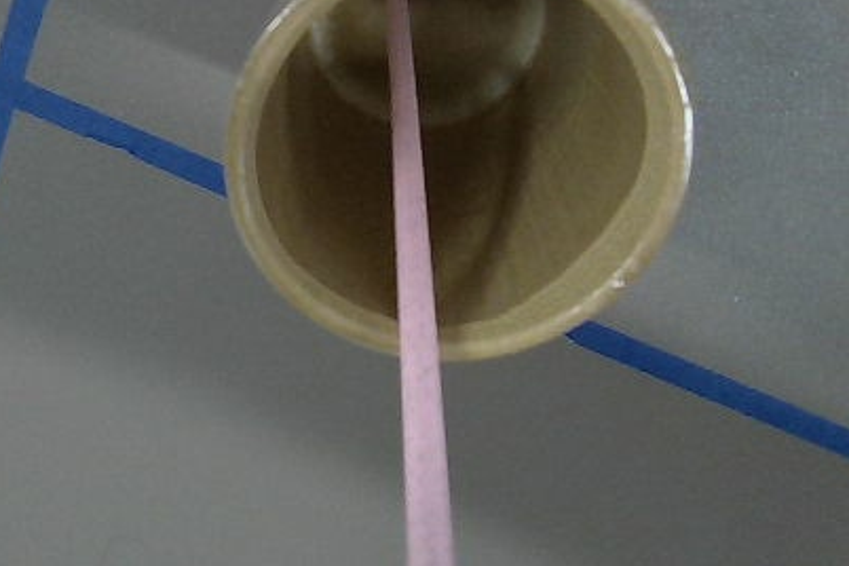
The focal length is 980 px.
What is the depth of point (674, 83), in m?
0.164
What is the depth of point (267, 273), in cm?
18.8
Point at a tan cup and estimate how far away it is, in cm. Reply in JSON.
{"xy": [554, 96], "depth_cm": 24.8}
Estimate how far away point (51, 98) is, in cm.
31.1
